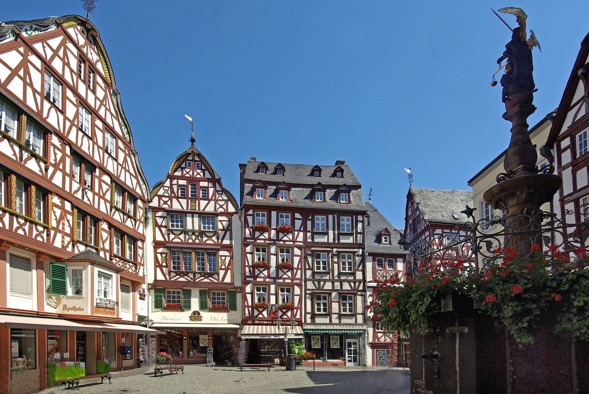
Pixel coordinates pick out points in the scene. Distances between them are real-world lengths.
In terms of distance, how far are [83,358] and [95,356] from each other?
2.08 ft

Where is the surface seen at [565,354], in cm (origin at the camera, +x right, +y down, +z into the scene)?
(339, 197, 745)

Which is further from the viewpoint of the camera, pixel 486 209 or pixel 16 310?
pixel 486 209

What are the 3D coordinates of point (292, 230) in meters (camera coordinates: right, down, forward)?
(-0.16, 2.14, 37.97)

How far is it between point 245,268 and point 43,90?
19110 millimetres

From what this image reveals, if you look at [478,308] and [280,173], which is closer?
[478,308]

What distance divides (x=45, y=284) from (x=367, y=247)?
946 inches

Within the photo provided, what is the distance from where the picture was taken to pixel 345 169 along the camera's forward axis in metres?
41.9

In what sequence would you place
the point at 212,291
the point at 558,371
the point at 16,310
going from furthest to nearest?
the point at 212,291 > the point at 16,310 > the point at 558,371

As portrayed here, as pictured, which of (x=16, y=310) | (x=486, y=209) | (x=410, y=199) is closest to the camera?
(x=16, y=310)

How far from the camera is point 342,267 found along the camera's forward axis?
3813 cm

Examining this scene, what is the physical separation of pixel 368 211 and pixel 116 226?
72.6 feet

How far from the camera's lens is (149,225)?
3567 cm

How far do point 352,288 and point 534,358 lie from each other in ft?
99.8

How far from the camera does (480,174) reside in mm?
29421

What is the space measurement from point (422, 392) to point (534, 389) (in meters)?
2.29

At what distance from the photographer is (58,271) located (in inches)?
808

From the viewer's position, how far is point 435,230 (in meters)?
38.9

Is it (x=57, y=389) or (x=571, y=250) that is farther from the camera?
(x=57, y=389)

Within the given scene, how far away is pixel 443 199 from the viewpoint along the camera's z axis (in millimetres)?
42754

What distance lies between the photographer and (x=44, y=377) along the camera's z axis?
19405mm

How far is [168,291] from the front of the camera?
3552 centimetres

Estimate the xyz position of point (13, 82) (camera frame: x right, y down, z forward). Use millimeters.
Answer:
(-8596, -3505, 18283)
